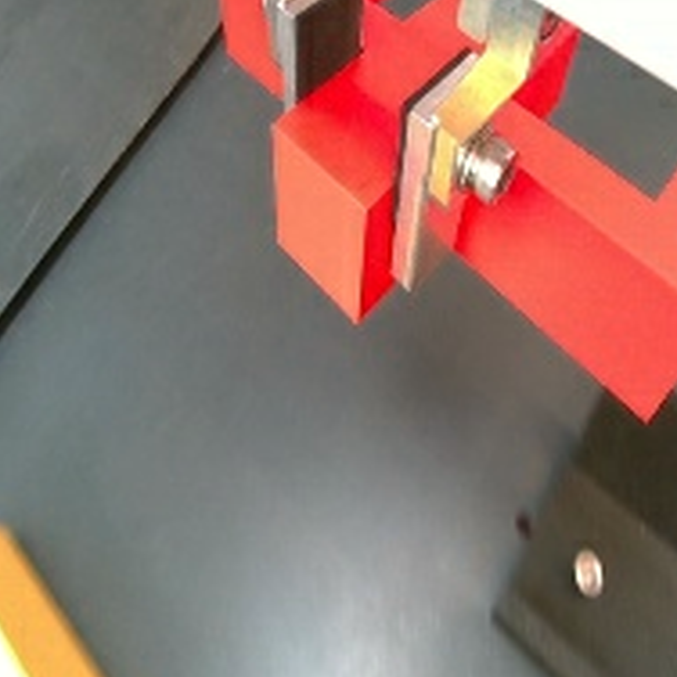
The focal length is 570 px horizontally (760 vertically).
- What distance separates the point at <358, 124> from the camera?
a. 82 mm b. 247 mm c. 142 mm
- c.
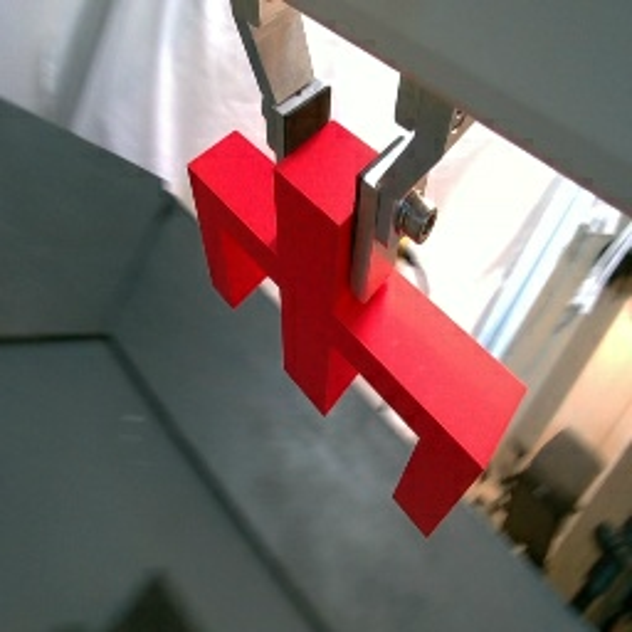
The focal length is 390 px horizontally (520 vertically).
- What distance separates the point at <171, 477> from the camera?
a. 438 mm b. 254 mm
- a.
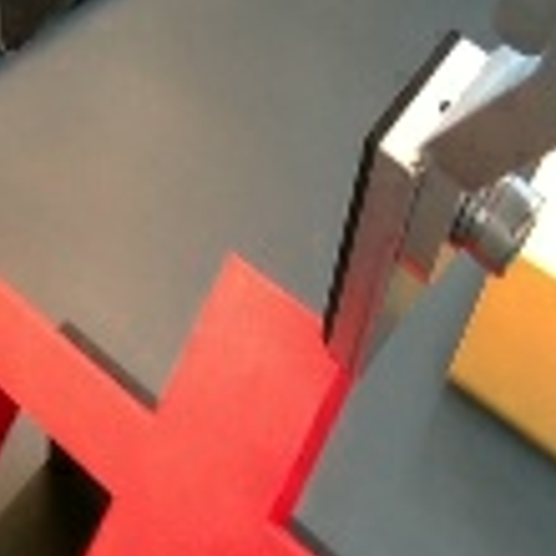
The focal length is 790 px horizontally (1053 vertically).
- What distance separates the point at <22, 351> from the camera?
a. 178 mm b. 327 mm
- a.
